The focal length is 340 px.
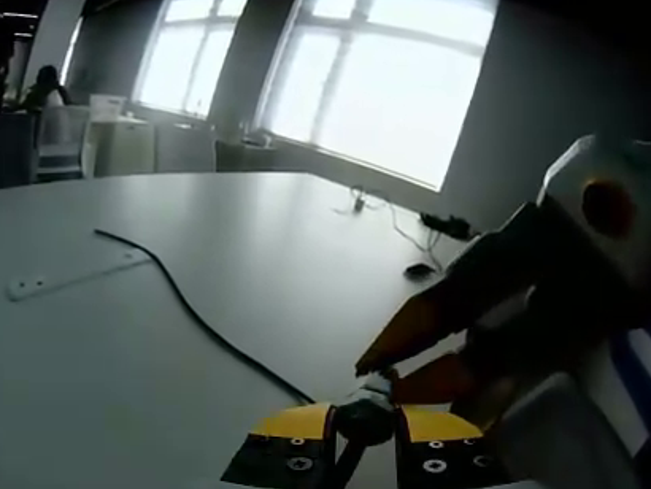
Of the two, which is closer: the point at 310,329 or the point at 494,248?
the point at 494,248

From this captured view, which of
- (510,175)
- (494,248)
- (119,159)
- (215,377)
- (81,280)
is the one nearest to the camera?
(494,248)

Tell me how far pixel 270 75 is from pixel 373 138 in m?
1.237

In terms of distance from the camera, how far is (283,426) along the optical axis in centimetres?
9.5

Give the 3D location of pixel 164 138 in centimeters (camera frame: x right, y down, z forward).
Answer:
(-90.3, -58.1, 165.1)

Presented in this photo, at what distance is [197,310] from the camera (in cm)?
49.1

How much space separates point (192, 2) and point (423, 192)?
3987mm

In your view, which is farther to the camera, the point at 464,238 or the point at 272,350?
the point at 464,238

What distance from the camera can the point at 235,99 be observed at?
3.072 metres

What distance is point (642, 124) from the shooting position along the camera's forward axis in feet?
4.599

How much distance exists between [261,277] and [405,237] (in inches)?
31.51

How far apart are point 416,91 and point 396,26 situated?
632 mm

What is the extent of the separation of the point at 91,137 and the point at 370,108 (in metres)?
2.839

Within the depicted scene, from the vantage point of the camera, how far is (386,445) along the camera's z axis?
332mm

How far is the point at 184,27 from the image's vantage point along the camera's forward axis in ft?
11.387

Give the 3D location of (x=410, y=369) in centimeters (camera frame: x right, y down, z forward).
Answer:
(12.9, 19.5, 48.7)

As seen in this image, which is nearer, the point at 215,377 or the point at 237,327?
the point at 215,377

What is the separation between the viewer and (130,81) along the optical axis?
3.941 m

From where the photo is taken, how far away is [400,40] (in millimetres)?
2266

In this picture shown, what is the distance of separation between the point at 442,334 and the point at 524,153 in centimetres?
224.8

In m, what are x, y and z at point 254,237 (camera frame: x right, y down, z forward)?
(-0.181, -0.019, 0.851)

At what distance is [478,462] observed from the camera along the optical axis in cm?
6.6

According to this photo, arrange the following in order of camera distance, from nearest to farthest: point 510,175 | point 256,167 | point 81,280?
point 81,280
point 510,175
point 256,167
